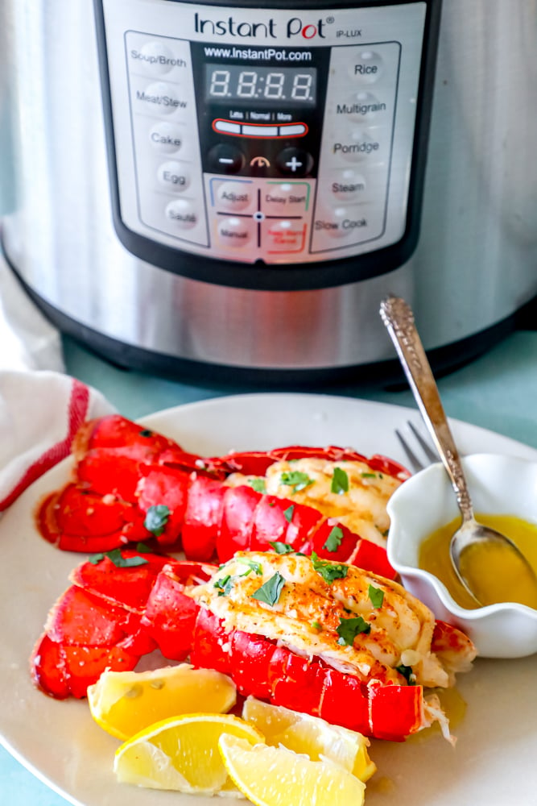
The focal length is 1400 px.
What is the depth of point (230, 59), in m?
0.540
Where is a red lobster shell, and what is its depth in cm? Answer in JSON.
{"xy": [192, 498], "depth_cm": 58.4}
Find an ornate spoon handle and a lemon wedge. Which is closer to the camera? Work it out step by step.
Ornate spoon handle: pixel (425, 392), depth ≈ 58.9 cm
Lemon wedge: pixel (181, 754), depth ≈ 48.3 cm
Comparison: 48.3 < 58.9
Closer to the camera: lemon wedge
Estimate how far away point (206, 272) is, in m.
0.600
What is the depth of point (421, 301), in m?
0.623
